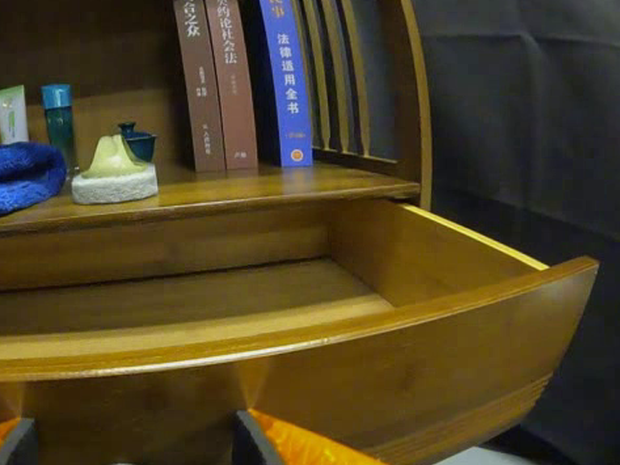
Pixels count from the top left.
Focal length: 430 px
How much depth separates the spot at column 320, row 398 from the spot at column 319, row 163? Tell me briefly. Around 0.375 metres, I think.
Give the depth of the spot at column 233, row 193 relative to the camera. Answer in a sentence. That's 0.340 metres.
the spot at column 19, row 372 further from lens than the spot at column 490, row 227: no
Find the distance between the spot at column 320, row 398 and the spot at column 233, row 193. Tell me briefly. Roughly 0.231 metres in a straight line.
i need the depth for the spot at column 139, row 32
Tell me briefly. Roughly 0.537 metres.
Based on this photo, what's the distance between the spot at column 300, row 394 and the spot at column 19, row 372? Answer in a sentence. That's roughly 0.094 metres.
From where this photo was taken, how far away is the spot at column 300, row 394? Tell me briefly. 0.141 metres, roughly.
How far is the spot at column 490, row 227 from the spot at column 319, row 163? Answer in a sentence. That's roughly 0.537 metres.
